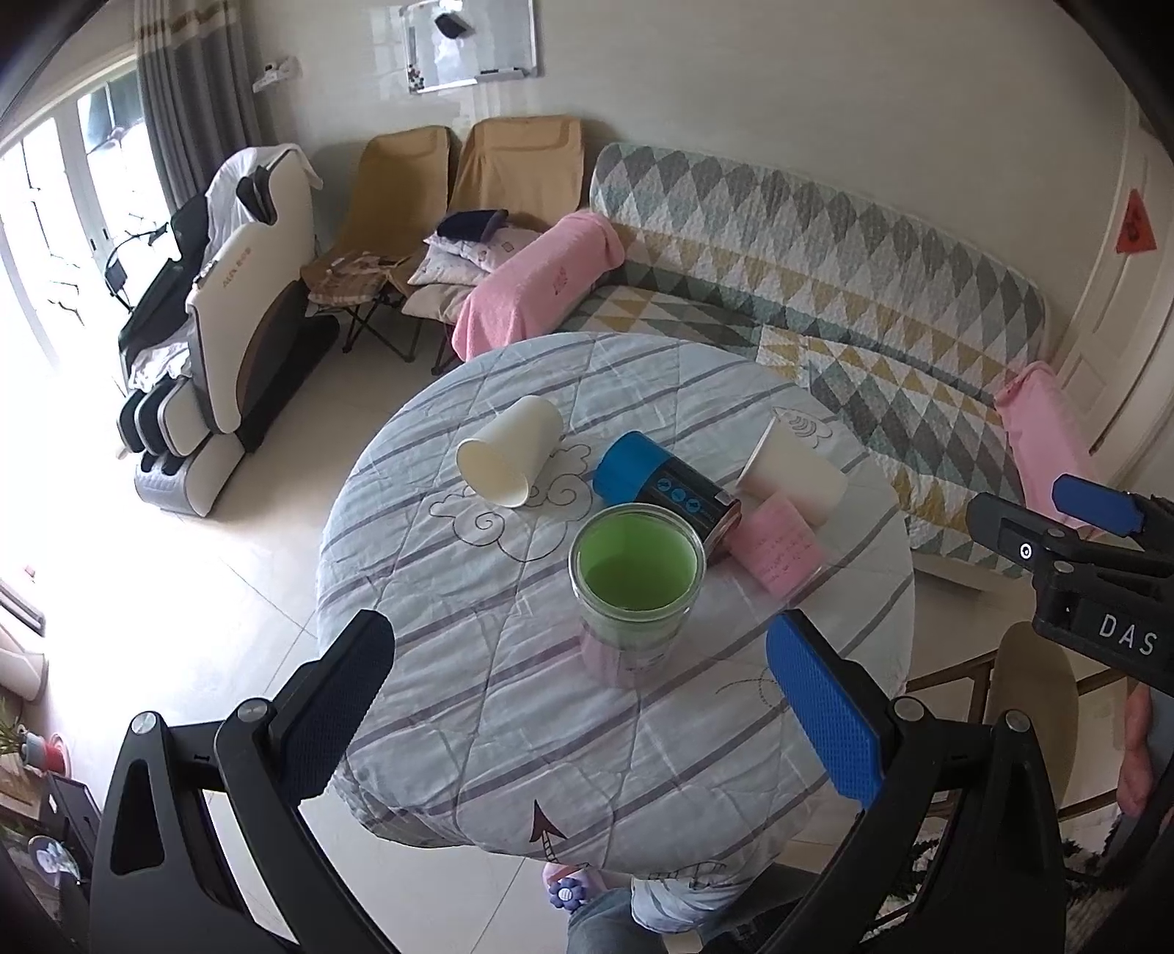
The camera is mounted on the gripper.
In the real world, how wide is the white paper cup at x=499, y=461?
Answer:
2.4 inches
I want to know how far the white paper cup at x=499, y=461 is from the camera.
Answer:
14.1 inches
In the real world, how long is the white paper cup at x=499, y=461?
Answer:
4.0 inches
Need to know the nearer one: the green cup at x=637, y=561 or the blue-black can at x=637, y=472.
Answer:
The green cup
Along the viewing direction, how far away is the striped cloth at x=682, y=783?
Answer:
9.8 inches
